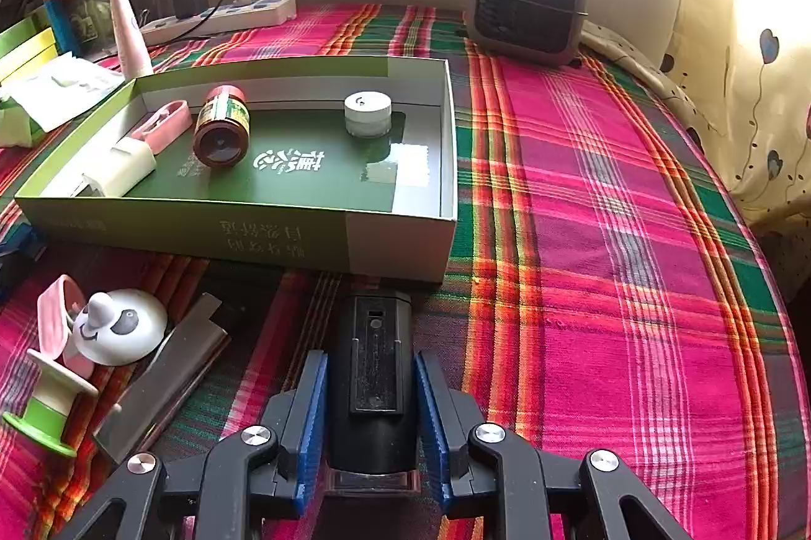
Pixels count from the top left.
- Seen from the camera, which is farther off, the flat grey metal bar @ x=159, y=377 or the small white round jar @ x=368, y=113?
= small white round jar
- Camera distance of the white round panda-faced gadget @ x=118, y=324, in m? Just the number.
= 0.12
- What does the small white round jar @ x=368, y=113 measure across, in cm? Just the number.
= 3
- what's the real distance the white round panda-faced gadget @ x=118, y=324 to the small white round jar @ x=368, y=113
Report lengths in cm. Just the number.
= 16
